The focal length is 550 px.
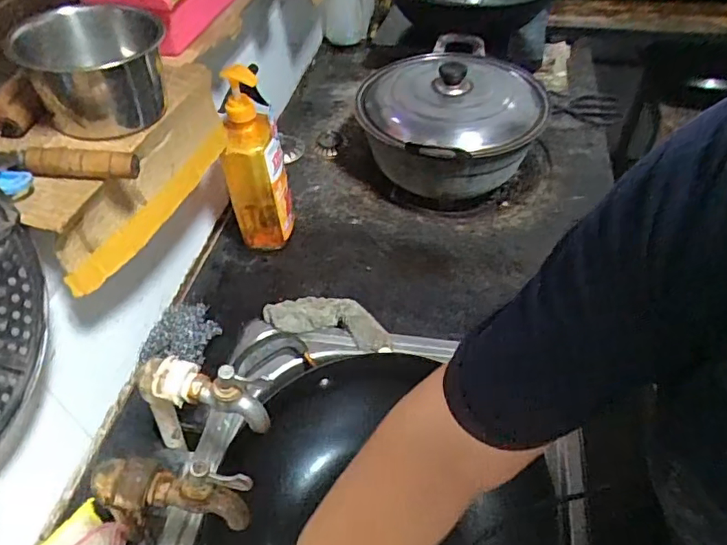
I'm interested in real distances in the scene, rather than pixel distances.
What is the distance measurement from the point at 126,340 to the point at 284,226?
0.908 feet

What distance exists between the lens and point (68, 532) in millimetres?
541

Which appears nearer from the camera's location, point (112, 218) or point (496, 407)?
point (496, 407)

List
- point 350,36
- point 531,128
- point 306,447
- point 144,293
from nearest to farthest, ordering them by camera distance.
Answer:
point 306,447, point 144,293, point 531,128, point 350,36

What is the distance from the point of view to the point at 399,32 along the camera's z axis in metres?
1.30

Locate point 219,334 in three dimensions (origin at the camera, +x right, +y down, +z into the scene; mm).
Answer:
(-189, 82, 716)

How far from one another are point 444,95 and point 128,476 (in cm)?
70.4

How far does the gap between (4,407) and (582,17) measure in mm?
1363

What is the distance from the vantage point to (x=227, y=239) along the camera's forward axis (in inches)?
34.12

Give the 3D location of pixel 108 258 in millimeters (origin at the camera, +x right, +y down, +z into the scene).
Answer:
(-241, -13, 514)

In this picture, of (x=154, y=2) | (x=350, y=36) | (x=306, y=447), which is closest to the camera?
(x=154, y=2)

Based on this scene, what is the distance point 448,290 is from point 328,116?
551mm

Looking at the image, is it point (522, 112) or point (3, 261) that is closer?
point (3, 261)

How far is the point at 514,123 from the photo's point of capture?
2.737ft

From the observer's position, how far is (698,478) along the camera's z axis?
0.30 m

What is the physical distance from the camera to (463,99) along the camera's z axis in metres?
0.85

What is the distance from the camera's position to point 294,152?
1012 mm

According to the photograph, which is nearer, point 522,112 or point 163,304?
point 163,304

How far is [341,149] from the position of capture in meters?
1.00

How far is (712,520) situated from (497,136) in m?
0.61

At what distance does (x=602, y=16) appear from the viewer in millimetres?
1330

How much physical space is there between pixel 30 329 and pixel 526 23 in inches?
42.54

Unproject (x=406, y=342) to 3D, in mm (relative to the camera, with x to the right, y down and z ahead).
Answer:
(54, 88, 689)
